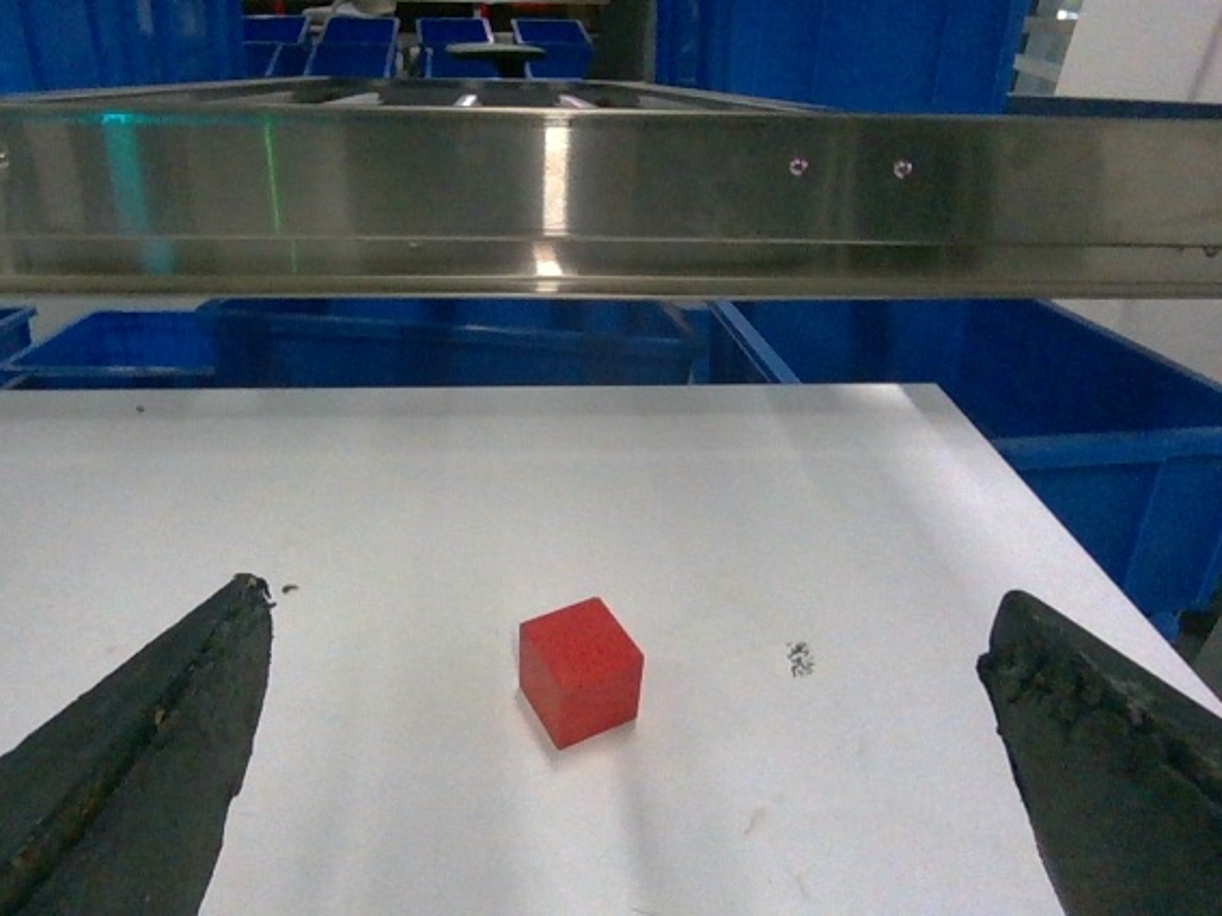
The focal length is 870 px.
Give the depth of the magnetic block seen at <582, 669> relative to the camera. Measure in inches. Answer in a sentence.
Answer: The range from the camera to the magnetic block seen at <582, 669> is 12.3 in.
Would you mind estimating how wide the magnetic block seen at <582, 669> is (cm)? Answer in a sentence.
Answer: A grasp on the magnetic block seen at <582, 669> requires a jaw opening of about 5.0 cm.
